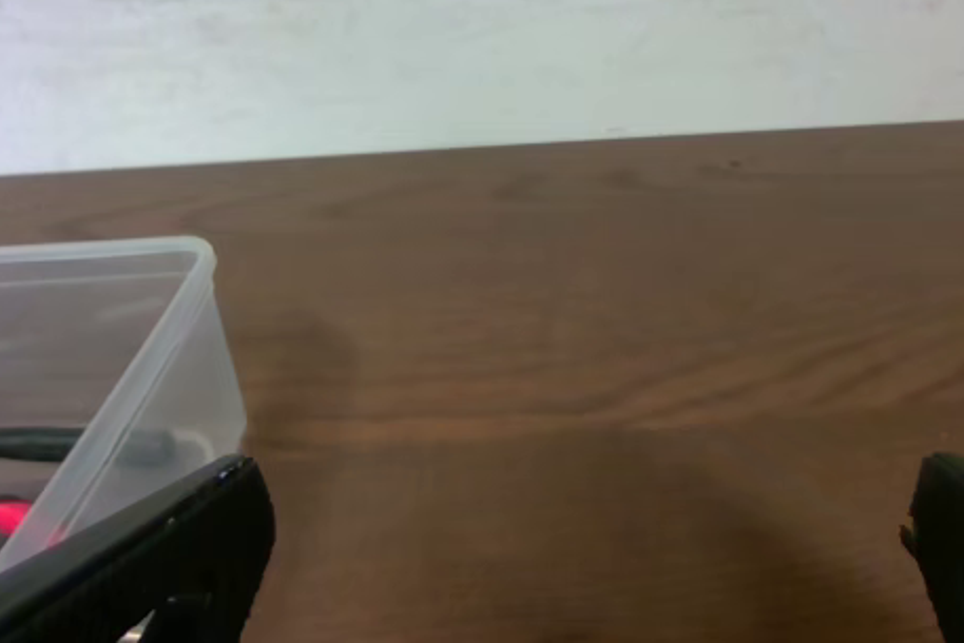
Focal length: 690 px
In this wrist-cam shot, is the container @ x=66, y=334 right of the fingers? no
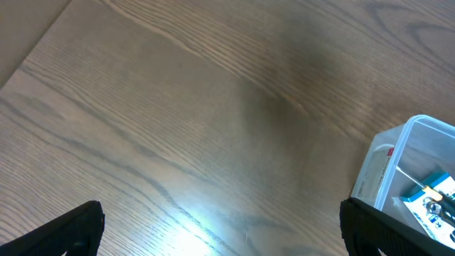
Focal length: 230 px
In this wrist-cam shot, is the container @ x=419, y=141 right of the fingers? yes
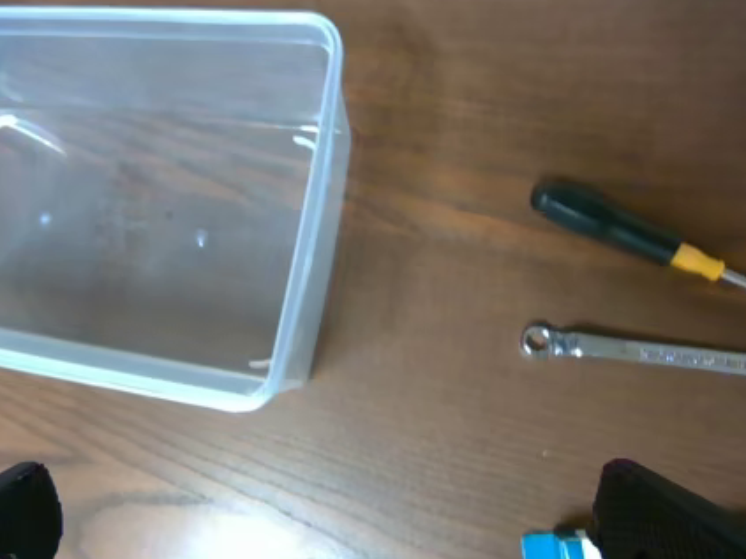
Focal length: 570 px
In this wrist-cam shot, is the container @ x=52, y=210 right of the fingers? no
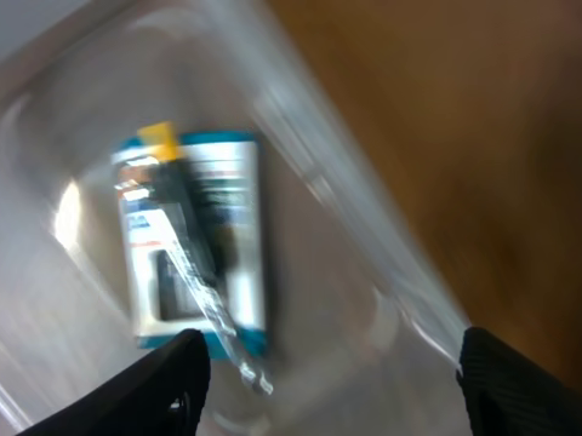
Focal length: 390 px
In this wrist-cam shot, is the container @ x=187, y=62 right of the fingers? no
